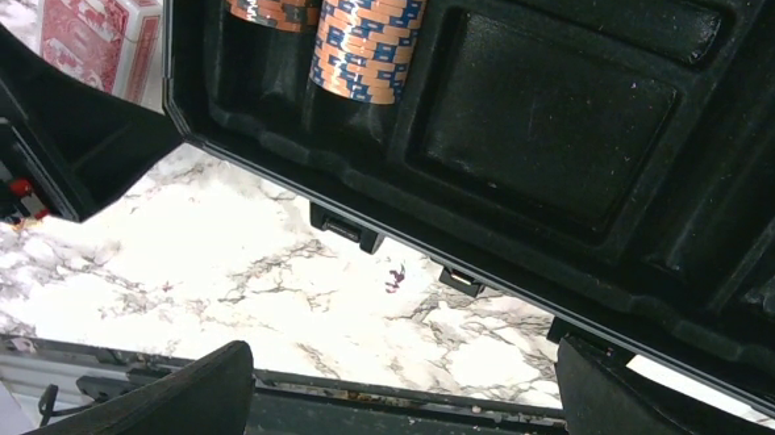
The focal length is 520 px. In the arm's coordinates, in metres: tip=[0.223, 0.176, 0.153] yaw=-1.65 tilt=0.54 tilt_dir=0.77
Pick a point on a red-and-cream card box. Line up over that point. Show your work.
Red-and-cream card box: at (100, 20)
Where the gripper would land: (493, 237)
Offset right in the image ≈ -0.243 m
Offset up in the image ≈ 0.081 m
Image right, in the arm's axes = (cos(yaw), sin(yaw)) = (cos(-1.65), sin(-1.65)) = (-0.079, -0.997)
Image up, in the arm's axes = (-sin(yaw), cos(yaw)) = (0.997, -0.079)
Move = offset right × image right + offset up × image up = -0.243 × (-0.079, -0.997) + 0.081 × (0.997, -0.079) = (0.100, 0.236) m
New position = tip + move = (0.223, 0.176) + (0.100, 0.236) = (0.323, 0.412) m
Distance to move = √(0.100² + 0.236²) = 0.256 m
Lined up before the move (within 0.02 m)? 0.256 ≥ 0.02, so no
